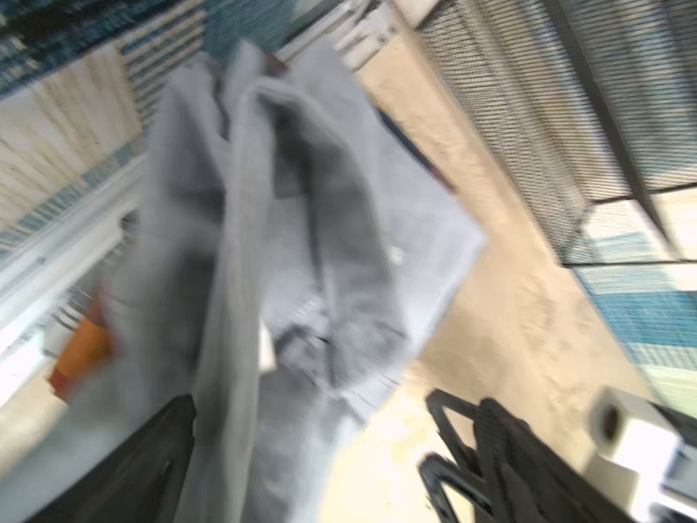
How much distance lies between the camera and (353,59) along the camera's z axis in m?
0.374

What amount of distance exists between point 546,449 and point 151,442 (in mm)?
98

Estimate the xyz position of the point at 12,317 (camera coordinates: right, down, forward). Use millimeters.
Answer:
(-267, 42, 220)

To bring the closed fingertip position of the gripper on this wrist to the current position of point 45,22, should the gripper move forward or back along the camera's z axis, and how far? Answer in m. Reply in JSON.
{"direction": "forward", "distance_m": 0.030}

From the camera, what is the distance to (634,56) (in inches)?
13.14

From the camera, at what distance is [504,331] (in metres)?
0.444

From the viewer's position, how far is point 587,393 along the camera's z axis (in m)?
0.531

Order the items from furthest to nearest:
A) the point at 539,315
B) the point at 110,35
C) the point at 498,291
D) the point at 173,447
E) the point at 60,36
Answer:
the point at 539,315
the point at 498,291
the point at 110,35
the point at 60,36
the point at 173,447

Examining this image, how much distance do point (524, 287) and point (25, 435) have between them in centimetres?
58.2

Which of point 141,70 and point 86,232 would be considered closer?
point 141,70

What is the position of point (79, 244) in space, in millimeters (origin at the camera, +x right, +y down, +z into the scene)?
(-244, -14, 251)

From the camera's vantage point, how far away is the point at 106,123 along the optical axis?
0.210 meters

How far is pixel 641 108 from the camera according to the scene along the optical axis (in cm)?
36.2

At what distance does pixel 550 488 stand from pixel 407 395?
0.302m

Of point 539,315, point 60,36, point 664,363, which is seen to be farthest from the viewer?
point 664,363

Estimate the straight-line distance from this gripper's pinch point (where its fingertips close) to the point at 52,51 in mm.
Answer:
211

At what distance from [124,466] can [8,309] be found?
270mm

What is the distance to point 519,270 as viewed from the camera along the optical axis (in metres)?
0.476

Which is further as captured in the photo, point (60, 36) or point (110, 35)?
point (110, 35)

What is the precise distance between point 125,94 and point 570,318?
0.671 m

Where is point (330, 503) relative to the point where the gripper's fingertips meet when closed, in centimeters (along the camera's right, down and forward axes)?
(-1.3, 17.6, 20.0)

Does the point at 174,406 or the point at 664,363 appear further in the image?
the point at 664,363

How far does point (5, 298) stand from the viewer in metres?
0.224

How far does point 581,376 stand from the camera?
1.730 feet

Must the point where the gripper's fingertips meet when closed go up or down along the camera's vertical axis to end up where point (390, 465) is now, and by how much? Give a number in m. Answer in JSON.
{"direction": "down", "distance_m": 0.163}

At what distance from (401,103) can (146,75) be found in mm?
300

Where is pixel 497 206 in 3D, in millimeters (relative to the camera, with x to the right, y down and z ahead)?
(232, -81, 468)
